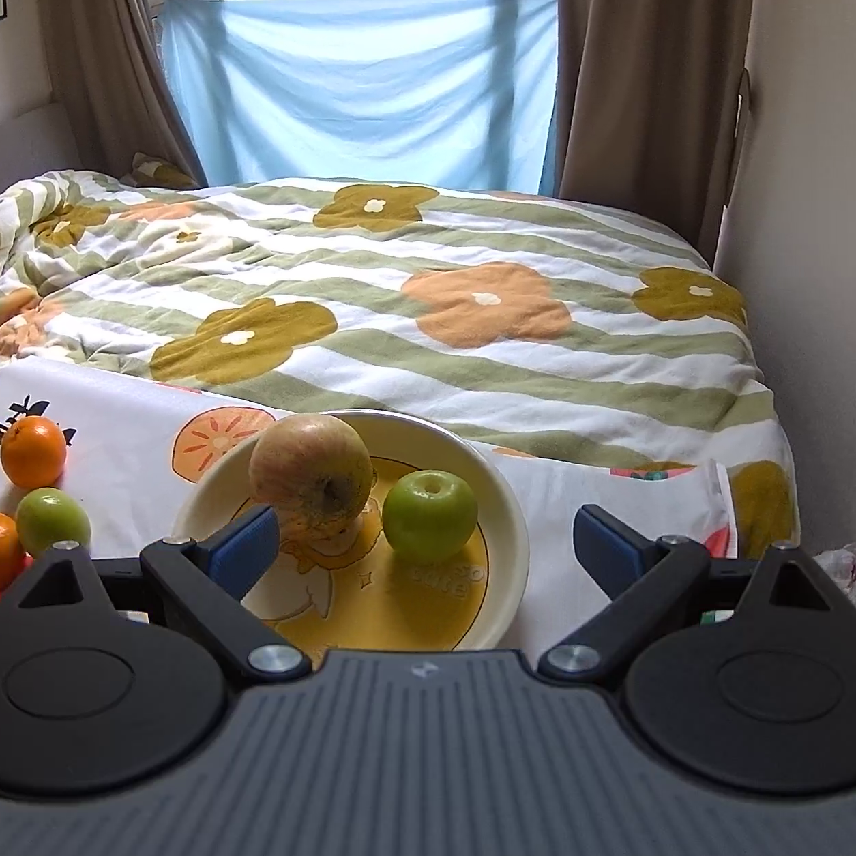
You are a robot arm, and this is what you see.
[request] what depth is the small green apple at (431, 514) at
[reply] ~26.1 cm.
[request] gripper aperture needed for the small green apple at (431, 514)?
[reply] ~5.2 cm.
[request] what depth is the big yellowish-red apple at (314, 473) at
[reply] ~26.3 cm.
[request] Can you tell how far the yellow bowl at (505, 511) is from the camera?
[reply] ~28.2 cm.
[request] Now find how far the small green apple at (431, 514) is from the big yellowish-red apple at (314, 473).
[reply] ~6.5 cm.
